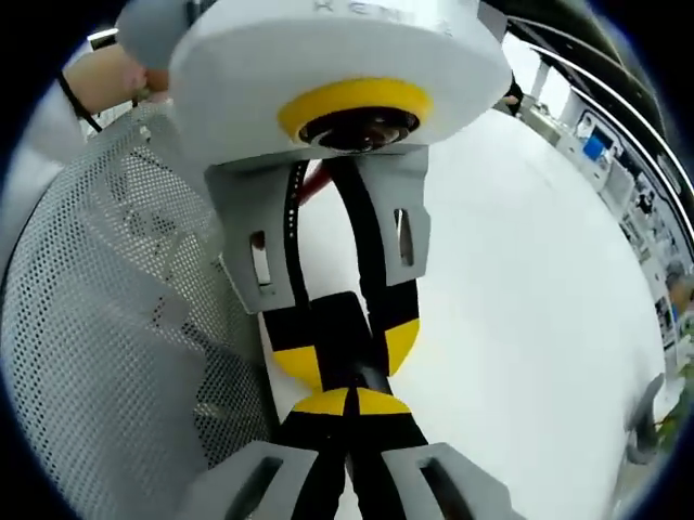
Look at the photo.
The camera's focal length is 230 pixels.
Of the point at x=239, y=200 and the point at x=426, y=367, the more remote from the camera is the point at x=426, y=367.
Of the point at x=474, y=263 and the point at x=342, y=389, the more remote from the camera is the point at x=474, y=263.
Of the point at x=503, y=117 and the point at x=241, y=232, the more remote from the camera is the point at x=503, y=117.
The distance between the lens and the point at x=395, y=405 is 8 cm.
The point at x=426, y=367 and the point at x=342, y=389 sit about 7 cm from each other.
The real-world distance between the point at x=474, y=263 and the point at x=241, y=232 is approximately 20 cm.
Between the point at x=239, y=200 and the point at x=395, y=405, the distance is 10 cm.
